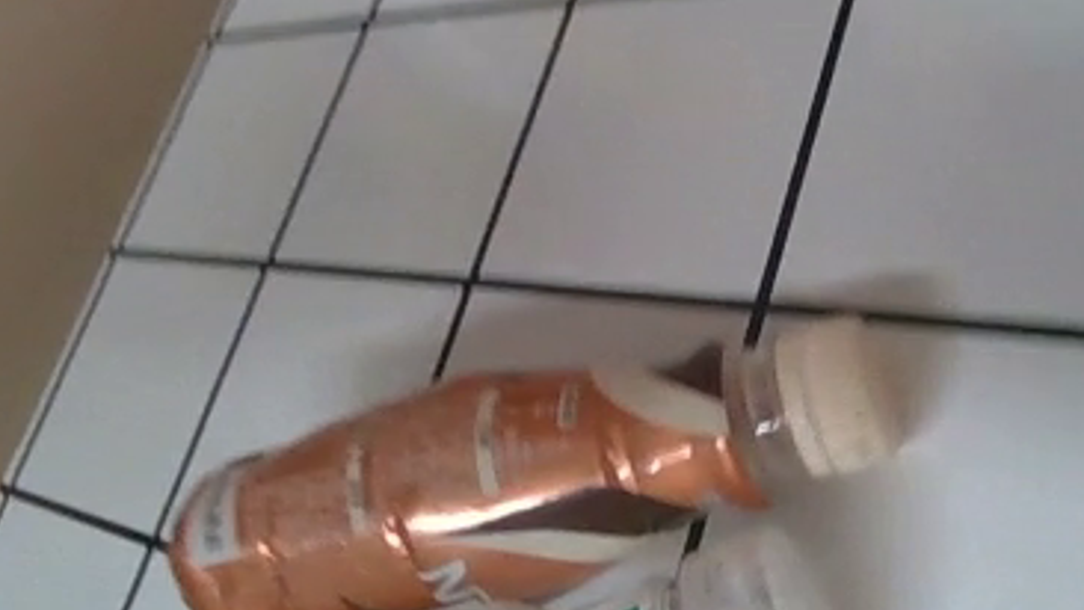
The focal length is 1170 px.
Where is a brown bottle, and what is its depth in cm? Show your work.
Position in the image: (490, 484)
Edges: (174, 575), (884, 387)
Apparent span = sqrt((884 - 174)**2 + (575 - 387)**2) = 734 px
True span ~ 16.3 cm
Distance from the camera = focal length * true span / apparent span = 1170 * 16.3 / 734 = 26.0 cm
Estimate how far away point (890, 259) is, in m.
0.274
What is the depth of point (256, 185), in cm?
43.2
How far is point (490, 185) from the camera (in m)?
0.360
